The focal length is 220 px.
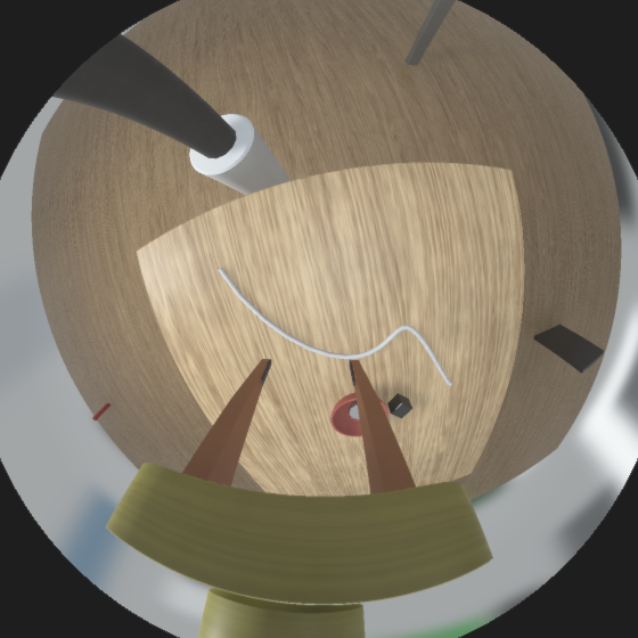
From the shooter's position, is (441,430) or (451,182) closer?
(451,182)

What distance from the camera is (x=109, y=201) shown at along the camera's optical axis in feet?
3.177

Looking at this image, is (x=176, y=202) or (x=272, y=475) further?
(x=176, y=202)

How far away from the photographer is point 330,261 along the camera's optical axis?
24.5 centimetres

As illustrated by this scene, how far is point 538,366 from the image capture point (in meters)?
1.298

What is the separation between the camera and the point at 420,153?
2.847 ft

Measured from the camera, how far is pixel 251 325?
27.8 centimetres

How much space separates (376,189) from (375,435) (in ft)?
0.795

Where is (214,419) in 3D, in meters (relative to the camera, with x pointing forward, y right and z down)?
(0.350, -0.199, 0.193)

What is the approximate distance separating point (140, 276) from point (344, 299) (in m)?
1.647

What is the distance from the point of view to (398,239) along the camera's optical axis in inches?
9.13

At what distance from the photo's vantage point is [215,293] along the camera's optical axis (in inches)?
10.42

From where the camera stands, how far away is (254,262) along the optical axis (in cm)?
24.9

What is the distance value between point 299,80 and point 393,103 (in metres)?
0.582

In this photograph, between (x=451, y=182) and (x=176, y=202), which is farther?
(x=176, y=202)

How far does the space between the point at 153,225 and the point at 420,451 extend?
1756 millimetres

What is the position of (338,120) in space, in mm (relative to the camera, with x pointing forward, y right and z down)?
(831, 110, -1093)
